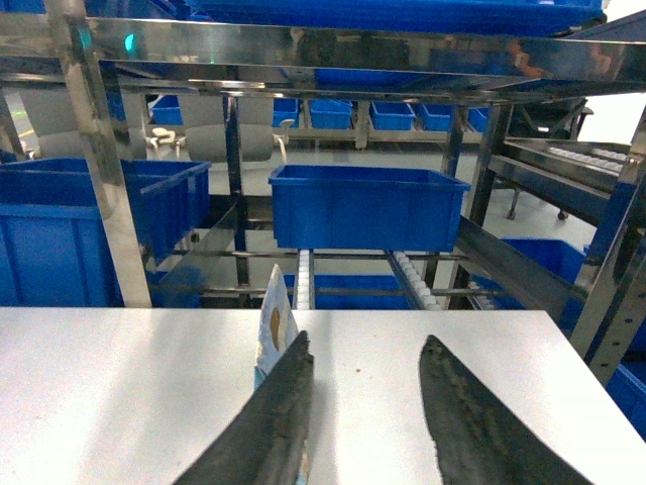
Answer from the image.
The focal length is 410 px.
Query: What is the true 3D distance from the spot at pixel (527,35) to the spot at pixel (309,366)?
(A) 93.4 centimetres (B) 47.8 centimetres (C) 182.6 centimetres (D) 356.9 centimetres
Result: (B)
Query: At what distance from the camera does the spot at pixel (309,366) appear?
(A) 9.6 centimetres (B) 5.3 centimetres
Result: (A)
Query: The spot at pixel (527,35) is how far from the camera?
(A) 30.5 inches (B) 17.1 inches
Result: (B)
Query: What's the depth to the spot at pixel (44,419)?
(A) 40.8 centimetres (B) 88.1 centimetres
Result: (A)
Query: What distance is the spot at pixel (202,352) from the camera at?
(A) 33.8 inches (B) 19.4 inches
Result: (B)
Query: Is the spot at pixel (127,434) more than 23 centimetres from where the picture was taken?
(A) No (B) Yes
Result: (B)
